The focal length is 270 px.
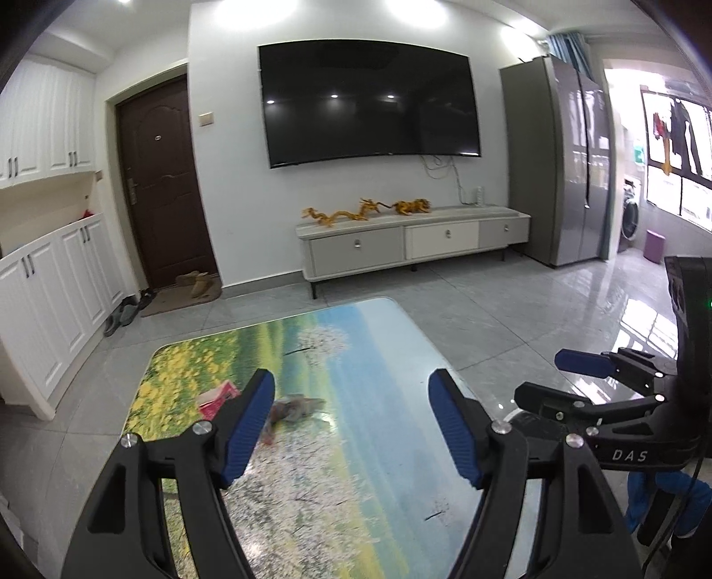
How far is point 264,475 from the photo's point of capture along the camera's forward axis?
0.272 meters

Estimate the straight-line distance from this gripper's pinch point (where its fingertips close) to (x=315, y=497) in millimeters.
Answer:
223

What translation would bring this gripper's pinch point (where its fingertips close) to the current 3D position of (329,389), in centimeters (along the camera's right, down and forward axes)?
(-3.3, 10.1, 27.1)

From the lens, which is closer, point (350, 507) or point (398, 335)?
point (350, 507)

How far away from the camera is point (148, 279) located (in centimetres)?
214.9

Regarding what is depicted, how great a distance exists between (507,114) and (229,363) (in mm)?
2599

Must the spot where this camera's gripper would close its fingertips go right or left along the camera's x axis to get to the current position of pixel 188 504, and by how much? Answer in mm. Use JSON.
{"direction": "left", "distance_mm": 39}

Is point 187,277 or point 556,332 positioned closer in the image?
point 556,332

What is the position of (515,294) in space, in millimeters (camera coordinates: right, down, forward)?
(1022, -38, 1487)

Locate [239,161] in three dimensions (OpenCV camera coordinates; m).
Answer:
(-0.718, -0.880, 1.475)

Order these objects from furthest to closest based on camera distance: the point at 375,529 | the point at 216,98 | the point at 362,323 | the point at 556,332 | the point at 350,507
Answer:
the point at 216,98, the point at 556,332, the point at 362,323, the point at 350,507, the point at 375,529

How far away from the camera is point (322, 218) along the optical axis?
1.634 m

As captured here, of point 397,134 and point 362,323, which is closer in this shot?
point 362,323

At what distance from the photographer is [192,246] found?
217.0 centimetres

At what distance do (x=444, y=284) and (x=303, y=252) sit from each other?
35.79 inches

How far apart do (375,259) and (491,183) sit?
4.240 feet

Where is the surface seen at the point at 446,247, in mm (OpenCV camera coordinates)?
(649, -363, 1778)

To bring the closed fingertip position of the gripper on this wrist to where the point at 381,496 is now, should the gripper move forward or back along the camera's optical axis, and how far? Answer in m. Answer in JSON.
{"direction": "forward", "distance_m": 0.112}

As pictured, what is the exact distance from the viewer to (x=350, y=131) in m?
1.496

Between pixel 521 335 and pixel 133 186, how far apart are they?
3161mm

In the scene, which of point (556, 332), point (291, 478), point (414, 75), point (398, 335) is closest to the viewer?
point (291, 478)

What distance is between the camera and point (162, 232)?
6.676 feet

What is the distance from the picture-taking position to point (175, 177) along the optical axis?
186.5 cm

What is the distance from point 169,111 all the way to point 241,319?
2017 millimetres

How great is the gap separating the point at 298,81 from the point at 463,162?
1.354m

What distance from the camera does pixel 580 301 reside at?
1.318 meters

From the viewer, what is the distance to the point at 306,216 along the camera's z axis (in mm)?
1593
